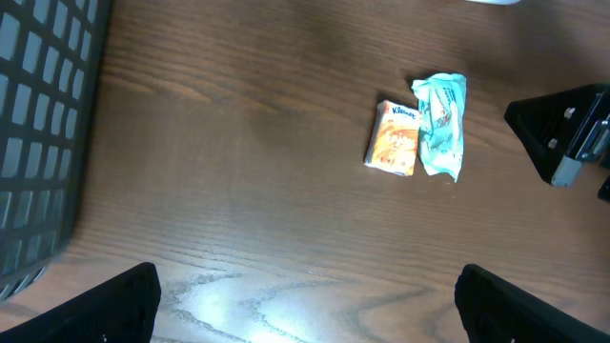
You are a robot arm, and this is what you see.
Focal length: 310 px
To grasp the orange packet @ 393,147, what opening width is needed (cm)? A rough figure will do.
About 5 cm

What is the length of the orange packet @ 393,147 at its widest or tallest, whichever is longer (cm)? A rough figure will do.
About 7 cm

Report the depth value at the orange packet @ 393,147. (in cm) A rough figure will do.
About 33 cm

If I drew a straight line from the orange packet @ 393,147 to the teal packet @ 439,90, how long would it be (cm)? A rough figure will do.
About 8 cm

